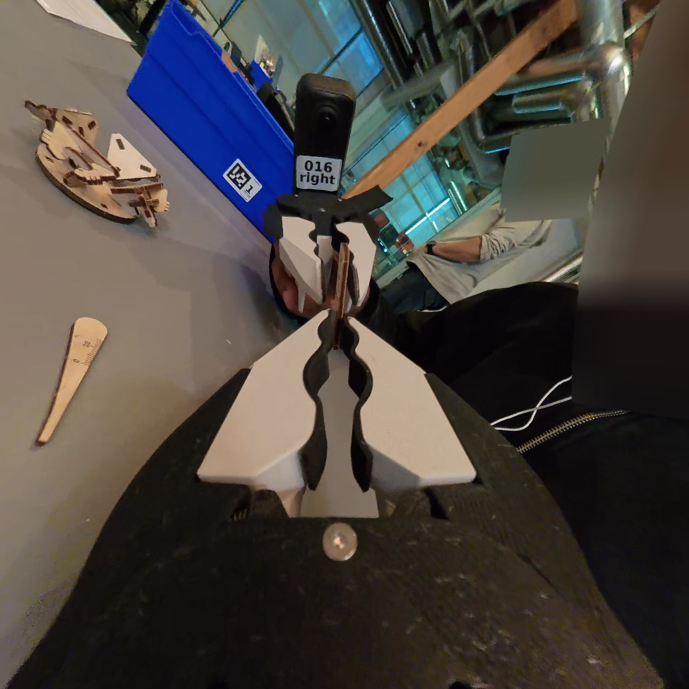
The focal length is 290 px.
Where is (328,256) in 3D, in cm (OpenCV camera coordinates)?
(-1.4, -7.6, 25.0)

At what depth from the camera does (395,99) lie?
4.82 meters

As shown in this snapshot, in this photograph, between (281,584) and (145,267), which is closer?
(281,584)

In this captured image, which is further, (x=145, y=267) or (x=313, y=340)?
(x=145, y=267)

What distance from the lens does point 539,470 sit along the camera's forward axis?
0.23 meters

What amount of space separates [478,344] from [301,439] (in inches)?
12.93

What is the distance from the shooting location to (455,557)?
48 millimetres

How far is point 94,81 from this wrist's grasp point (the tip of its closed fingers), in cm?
35.5

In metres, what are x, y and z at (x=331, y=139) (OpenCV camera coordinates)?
(-0.011, -0.168, 0.236)

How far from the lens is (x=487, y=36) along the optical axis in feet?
9.76

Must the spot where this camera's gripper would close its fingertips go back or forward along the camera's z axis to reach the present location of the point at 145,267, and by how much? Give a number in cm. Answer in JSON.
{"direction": "forward", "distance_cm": 3.0}

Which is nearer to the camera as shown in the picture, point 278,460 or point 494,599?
point 494,599

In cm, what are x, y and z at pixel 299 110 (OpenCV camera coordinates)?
(-3.4, -17.6, 21.8)

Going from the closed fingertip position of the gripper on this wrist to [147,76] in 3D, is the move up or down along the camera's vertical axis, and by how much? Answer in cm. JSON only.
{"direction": "up", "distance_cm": 26.8}

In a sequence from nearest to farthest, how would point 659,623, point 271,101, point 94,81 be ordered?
1. point 659,623
2. point 94,81
3. point 271,101

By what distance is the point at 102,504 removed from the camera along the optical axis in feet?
0.32

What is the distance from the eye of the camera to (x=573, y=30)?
2.23m

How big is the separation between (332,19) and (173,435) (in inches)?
290.09

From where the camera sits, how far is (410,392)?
0.287ft

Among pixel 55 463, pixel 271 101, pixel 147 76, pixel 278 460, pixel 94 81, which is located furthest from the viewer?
pixel 271 101

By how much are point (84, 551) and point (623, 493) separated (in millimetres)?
291

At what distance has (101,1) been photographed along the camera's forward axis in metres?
2.62

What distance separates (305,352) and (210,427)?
40mm

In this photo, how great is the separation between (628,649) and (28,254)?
0.713 ft

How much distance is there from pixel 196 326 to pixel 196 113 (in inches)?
11.49

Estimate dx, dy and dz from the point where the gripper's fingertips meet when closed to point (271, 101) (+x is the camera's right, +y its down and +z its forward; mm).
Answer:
(-324, -1065, 1128)

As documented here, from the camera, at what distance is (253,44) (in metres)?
4.78
